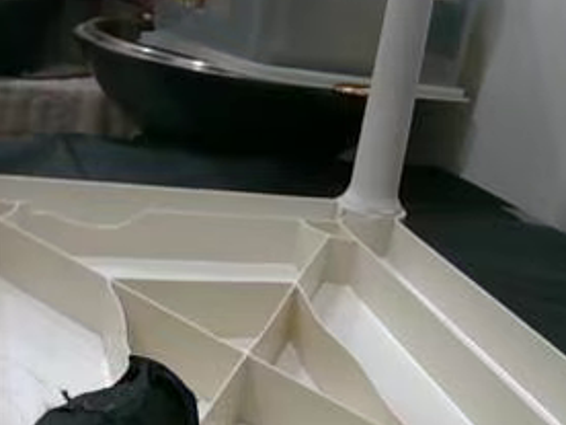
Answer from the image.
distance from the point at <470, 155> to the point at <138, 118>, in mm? 343 mm
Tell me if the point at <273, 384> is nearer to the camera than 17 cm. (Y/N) N
